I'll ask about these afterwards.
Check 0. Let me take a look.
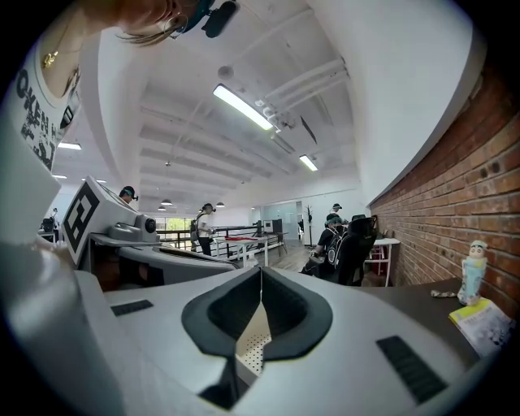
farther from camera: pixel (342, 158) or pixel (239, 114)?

Pixel (342, 158).

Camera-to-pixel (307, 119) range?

227 cm.

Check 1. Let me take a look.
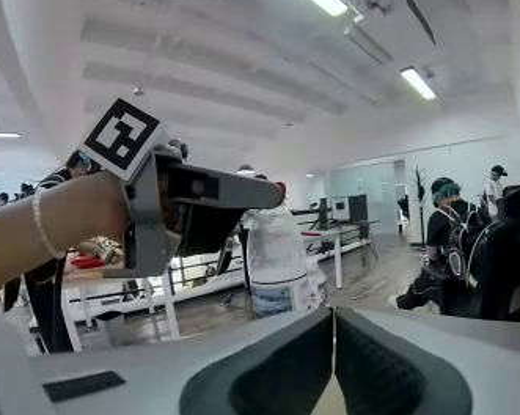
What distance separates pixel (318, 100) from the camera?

483 cm.

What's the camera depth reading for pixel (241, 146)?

638 cm.

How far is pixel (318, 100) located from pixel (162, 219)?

535 cm.

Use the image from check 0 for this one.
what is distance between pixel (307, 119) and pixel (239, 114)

148 cm.

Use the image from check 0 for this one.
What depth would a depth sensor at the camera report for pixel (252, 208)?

583 cm.

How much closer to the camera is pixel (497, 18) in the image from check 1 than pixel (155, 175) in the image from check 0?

280 cm.

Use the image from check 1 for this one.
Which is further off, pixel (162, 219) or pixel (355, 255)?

Pixel (355, 255).

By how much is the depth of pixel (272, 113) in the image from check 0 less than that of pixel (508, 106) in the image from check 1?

83 cm.

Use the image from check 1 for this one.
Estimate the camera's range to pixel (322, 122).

565 cm.

